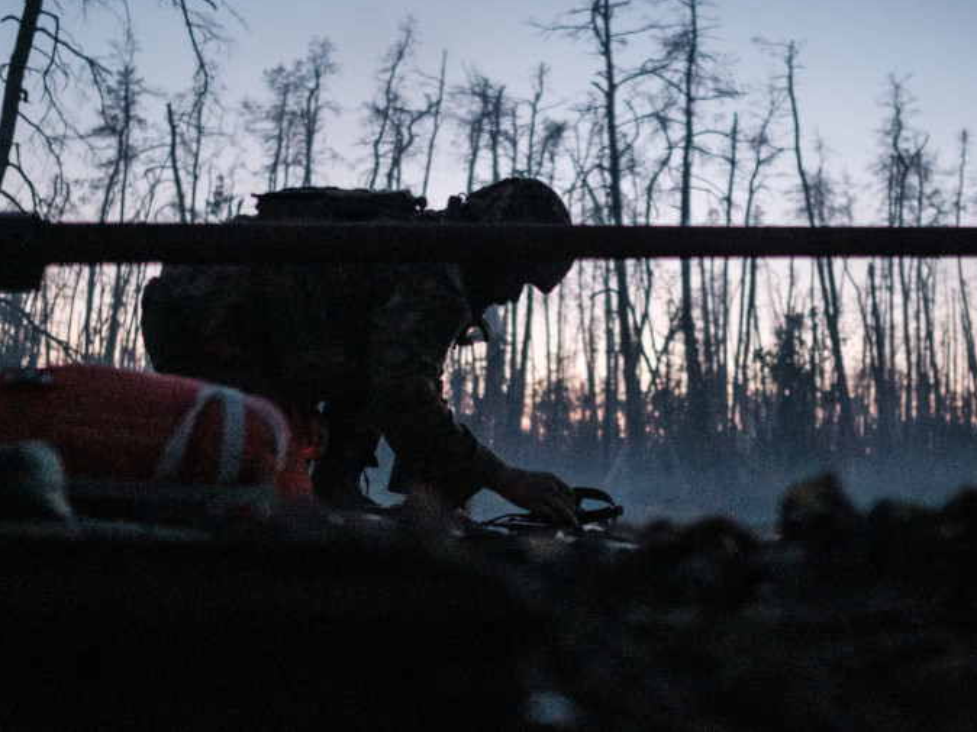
**Question:** Give your best guess for how wide the camouflage helmet seen at [522, 212] is.
**Answer:** Something like 26 cm.

